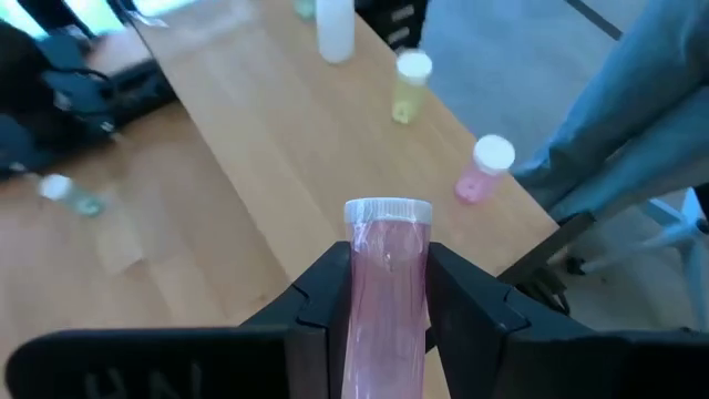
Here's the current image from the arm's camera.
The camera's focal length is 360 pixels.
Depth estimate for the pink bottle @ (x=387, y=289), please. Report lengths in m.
0.105 meters
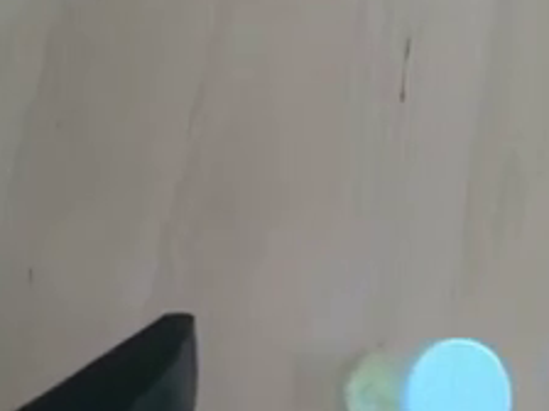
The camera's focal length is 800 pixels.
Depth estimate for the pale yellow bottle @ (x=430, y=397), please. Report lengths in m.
0.180 meters
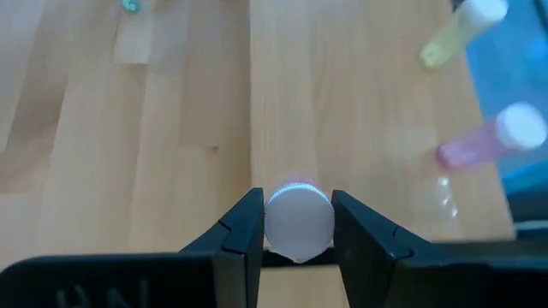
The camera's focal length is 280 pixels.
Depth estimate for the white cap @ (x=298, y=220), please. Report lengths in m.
0.102 meters
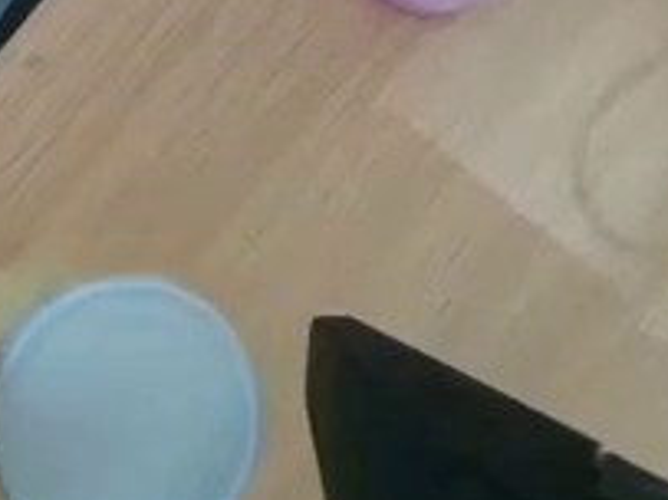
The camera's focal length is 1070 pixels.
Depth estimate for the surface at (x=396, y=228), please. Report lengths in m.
0.164 meters
